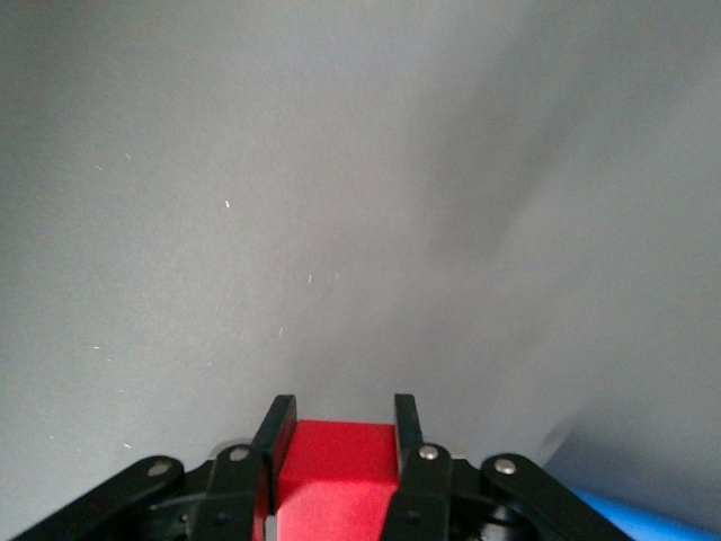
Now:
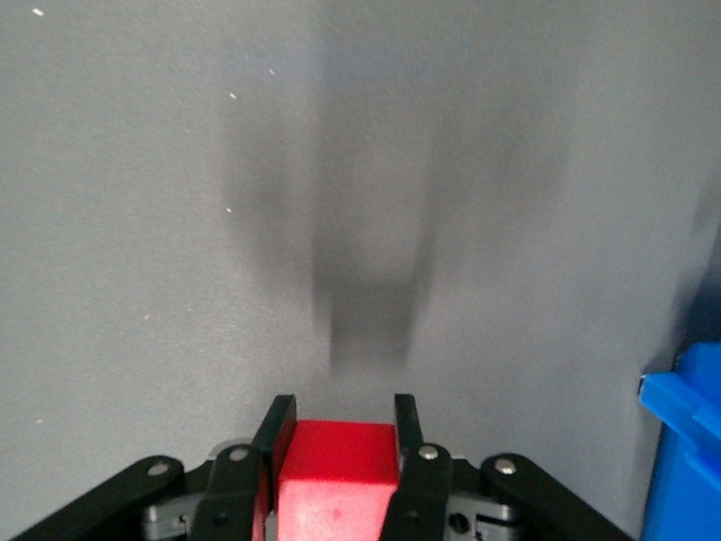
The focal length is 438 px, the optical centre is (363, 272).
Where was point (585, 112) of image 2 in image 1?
[501, 358]
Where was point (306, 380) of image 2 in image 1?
hidden
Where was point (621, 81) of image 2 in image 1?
[529, 350]
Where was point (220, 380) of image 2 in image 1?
[229, 412]
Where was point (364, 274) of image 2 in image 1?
[337, 391]
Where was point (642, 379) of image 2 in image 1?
hidden
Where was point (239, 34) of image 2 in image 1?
[322, 250]
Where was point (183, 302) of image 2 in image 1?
[227, 365]
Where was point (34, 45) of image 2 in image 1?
[210, 215]
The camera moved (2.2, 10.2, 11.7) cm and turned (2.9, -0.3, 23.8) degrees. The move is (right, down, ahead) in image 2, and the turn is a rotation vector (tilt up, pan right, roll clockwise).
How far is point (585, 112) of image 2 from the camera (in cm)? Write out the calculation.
Same point in image 1: (501, 358)
Lens distortion: small
Without the rotation = (501, 358) rotated by (-2.9, 0.3, -23.8) degrees = (532, 316)
Parallax in y = 316 - 112 = 204 px
Pixels from centre = 316 - 272 = 44 px
Depth = (focal length * move down - pixels from centre * move ahead) / parallax = (438 * 10.2 - 44 * 11.7) / 204 = (4467.6 - 514.8) / 204 = 3952.8 / 204 = 19.4 cm
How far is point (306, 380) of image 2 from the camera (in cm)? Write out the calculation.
Same point in image 1: hidden, so can't triangulate
Estimated depth: about 20.8 cm
